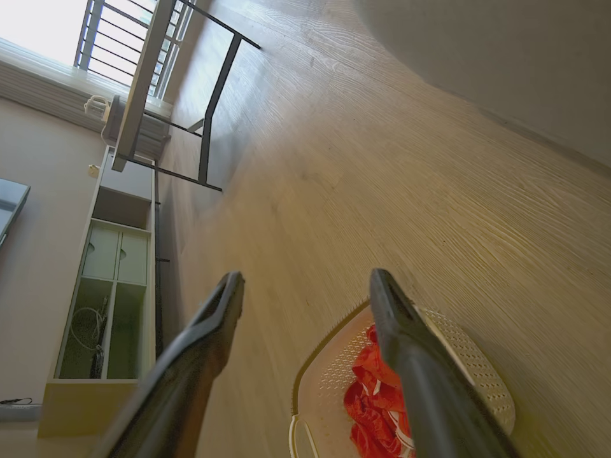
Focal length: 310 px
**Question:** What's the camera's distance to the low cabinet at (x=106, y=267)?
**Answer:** Close to 1522mm.

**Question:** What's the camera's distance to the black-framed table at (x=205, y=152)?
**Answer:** Close to 1539mm.

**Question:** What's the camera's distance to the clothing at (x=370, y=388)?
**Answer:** Close to 488mm.

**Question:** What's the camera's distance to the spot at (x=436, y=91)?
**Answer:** Close to 618mm.

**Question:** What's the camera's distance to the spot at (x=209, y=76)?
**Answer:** Close to 2348mm.

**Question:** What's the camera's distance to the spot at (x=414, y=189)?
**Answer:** Close to 607mm.

